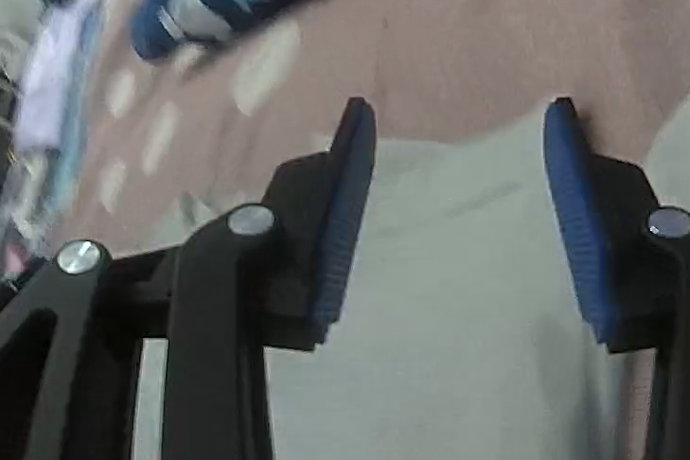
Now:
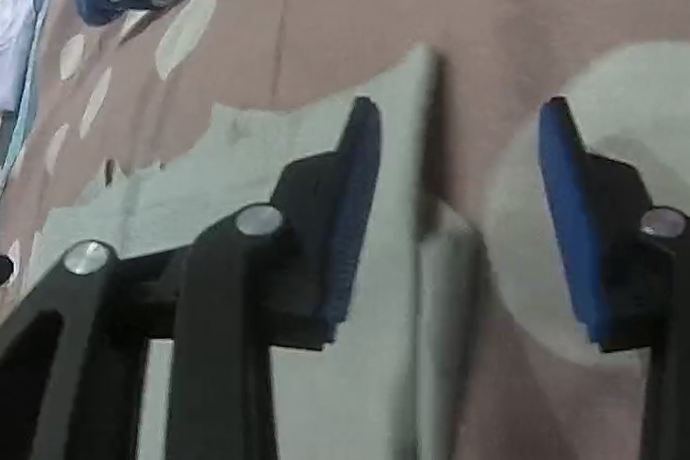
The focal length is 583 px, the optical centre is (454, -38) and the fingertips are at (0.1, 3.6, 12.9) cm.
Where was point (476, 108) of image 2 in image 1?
[611, 120]
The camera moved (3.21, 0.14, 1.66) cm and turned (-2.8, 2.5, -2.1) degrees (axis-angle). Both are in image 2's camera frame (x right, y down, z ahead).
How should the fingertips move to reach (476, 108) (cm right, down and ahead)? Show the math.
Same point in image 1: (611, 120)
Lens distortion: too large to triangulate
Depth by eye ≈ 15.3 cm
Right of the camera = (x − centre x) × depth / focal length = (476 − 454) × 15.3 / 583 = 0.6 cm
Down from the camera = (y − centre y) × depth / focal length = (108 − (-38)) × 15.3 / 583 = 3.8 cm
Offset = (right, down, depth) − fingertips = (0.6, 3.8, 15.3) − (0.1, 3.6, 12.9) = (0.5, 0.2, 2.4) cm
Between the fingers? no
